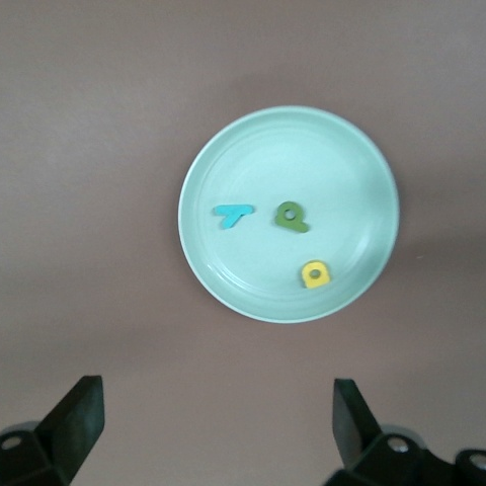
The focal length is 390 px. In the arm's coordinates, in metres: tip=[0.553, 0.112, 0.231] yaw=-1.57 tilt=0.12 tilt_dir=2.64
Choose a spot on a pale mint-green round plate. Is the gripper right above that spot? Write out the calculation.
Pale mint-green round plate: at (300, 154)
Going straight down, the gripper lands at: (247, 255)
Gap right in the picture ≈ 0.050 m
Gap up in the picture ≈ 0.095 m
Picture right, in the arm's axes = (cos(yaw), sin(yaw)) = (cos(-1.57), sin(-1.57)) = (0.001, -1.000)
Picture up, in the arm's axes = (-sin(yaw), cos(yaw)) = (1.000, 0.001)
Move = gap right × picture right + gap up × picture up = 0.050 × (0.001, -1.000) + 0.095 × (1.000, 0.001) = (0.095, -0.050) m
Target = tip + move = (0.553, 0.112) + (0.095, -0.050) = (0.648, 0.062) m
Length of the move = √(0.095² + (-0.050)²) = 0.107 m
Lined up (within 0.02 m)? 0.107 ≥ 0.02, so no
